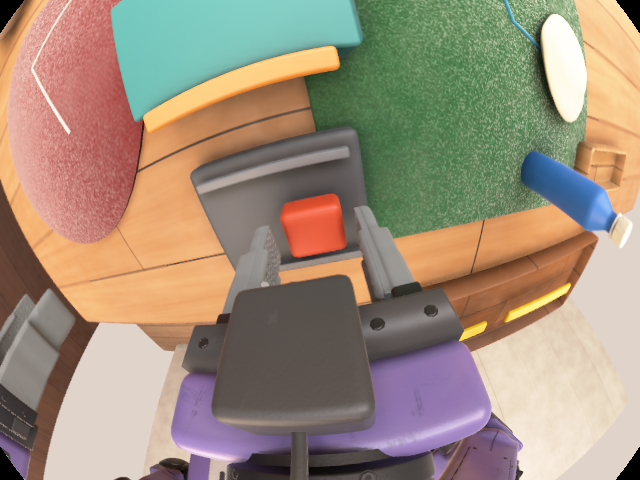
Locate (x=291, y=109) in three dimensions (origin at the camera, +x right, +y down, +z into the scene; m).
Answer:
(-0.023, -0.104, 0.162)

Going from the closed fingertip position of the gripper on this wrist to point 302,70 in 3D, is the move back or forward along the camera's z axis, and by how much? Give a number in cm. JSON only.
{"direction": "back", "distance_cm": 6.5}

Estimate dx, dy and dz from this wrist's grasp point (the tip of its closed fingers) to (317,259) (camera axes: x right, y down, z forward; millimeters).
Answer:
(1, 22, 44)

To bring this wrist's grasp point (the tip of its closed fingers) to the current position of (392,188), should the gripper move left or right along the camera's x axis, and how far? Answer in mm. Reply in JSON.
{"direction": "right", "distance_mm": 70}

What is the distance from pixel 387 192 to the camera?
0.659 ft

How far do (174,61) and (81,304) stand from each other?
0.577 metres

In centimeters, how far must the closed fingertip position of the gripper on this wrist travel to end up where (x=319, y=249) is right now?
1.4

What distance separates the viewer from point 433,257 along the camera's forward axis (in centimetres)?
25.5

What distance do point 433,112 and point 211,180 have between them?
191 mm

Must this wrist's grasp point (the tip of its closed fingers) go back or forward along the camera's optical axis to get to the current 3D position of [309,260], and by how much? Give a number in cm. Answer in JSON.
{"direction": "forward", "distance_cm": 4.4}

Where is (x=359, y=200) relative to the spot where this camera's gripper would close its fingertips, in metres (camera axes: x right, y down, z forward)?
(0.035, -0.027, 0.024)

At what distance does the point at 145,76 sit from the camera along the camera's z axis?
0.288ft

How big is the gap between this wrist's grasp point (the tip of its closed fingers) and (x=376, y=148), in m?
0.090

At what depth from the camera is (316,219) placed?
150 millimetres

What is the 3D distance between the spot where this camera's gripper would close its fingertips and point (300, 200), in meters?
0.026

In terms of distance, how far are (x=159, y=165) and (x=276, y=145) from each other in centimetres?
12.6

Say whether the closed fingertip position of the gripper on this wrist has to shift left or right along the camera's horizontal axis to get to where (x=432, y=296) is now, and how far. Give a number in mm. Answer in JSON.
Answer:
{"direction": "right", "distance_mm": 41}

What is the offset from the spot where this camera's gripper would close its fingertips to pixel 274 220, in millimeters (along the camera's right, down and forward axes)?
(-35, -11, 31)

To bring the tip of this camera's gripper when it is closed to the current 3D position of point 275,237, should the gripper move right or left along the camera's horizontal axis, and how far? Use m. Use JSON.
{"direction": "left", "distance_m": 0.036}

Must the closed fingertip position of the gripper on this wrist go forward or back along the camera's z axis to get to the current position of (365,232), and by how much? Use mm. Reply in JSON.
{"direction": "back", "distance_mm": 36}
